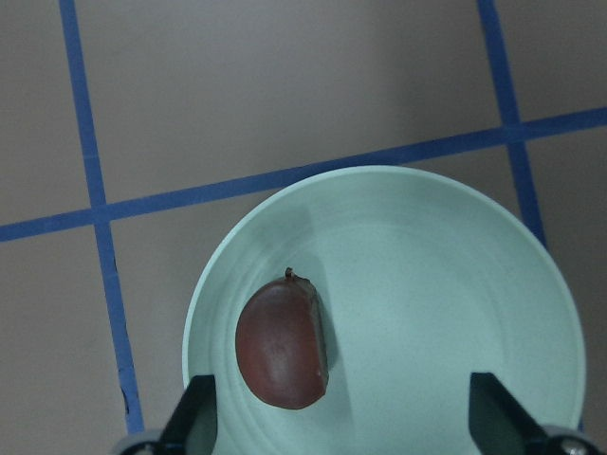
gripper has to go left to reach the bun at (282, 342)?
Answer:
yes
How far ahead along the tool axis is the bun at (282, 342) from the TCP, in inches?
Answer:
1.9 inches or so.
